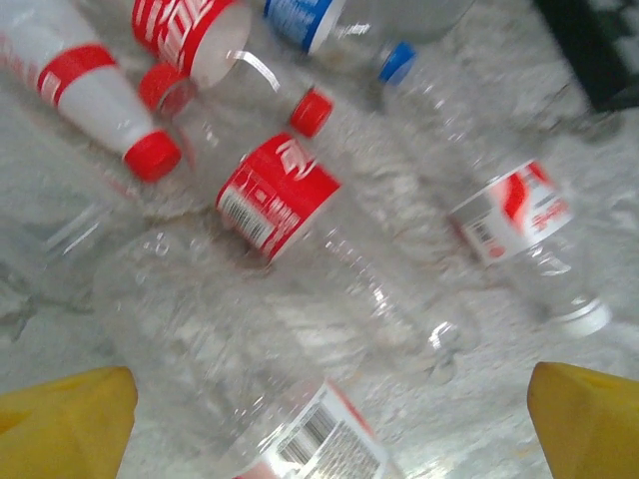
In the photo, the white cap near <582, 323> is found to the right of the gripper.
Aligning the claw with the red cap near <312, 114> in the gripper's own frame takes 11 mm to the left and 36 mm up.
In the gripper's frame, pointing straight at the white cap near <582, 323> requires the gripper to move down.
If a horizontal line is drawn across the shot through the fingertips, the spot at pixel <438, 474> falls below it.
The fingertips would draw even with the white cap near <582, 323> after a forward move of 147 mm.
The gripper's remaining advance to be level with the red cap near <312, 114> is 192 mm.
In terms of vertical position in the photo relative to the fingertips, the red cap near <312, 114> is further up.
